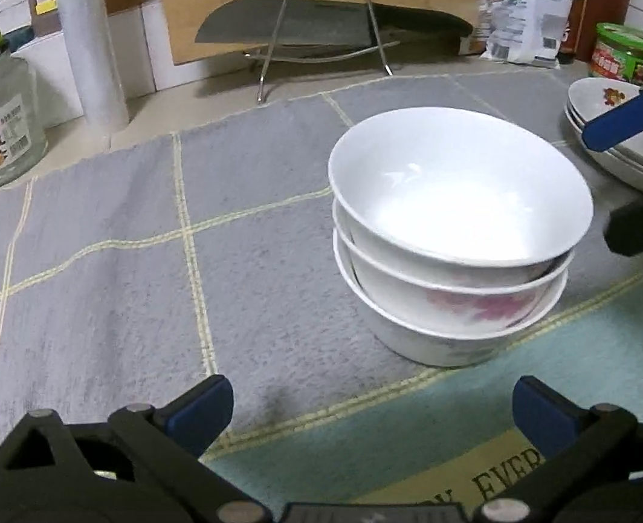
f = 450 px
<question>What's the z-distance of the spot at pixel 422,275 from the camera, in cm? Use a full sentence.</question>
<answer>The spot at pixel 422,275 sits 15.1 cm from the camera.</answer>
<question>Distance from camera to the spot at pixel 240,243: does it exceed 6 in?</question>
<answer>Yes</answer>
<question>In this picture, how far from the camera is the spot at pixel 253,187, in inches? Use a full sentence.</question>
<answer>The distance from the camera to the spot at pixel 253,187 is 12.7 in.</answer>
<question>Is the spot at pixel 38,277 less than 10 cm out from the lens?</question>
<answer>No</answer>
